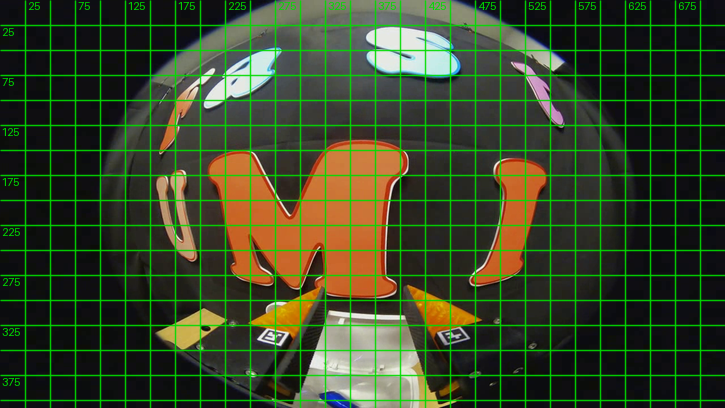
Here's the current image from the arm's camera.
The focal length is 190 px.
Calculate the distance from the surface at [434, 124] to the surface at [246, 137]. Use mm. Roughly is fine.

303 mm.

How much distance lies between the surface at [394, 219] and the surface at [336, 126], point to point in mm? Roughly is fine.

174 mm.

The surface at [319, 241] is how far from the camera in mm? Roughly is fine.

260 mm.

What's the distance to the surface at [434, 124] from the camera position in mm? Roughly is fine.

228 mm.

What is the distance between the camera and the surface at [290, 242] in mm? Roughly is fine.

263 mm.

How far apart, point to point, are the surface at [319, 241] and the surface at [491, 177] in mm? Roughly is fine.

298 mm.

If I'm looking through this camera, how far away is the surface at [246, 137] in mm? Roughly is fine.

237 mm.

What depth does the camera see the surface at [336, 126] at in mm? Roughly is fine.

234 mm.

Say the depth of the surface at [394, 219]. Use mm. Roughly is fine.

255 mm.

